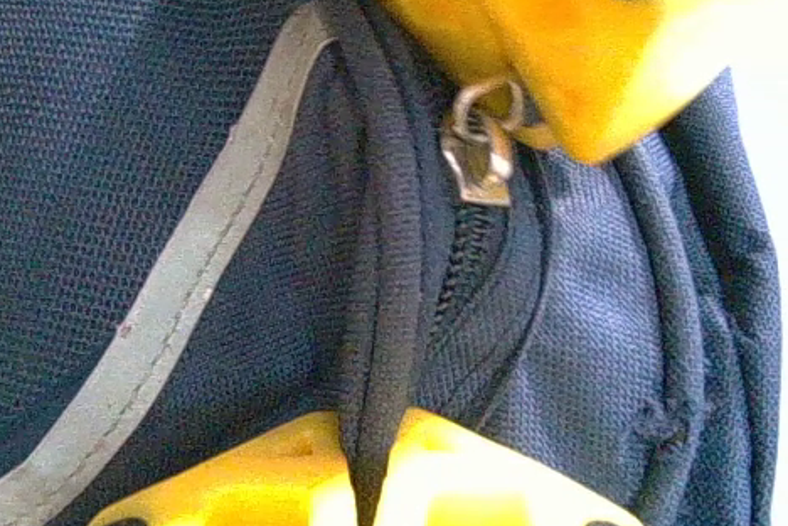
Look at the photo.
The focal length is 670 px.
Operator question: is the navy fabric at (0, 191) to the gripper's left in this view?

yes

What is the projected distance from the fingertips to the navy fabric at (0, 191) along the approach direction, in centimeters?

3.5

From the hand camera, give the navy fabric at (0, 191)'s vertical offset from the gripper centerline. (in centimeters) Positive means down.

-2.5

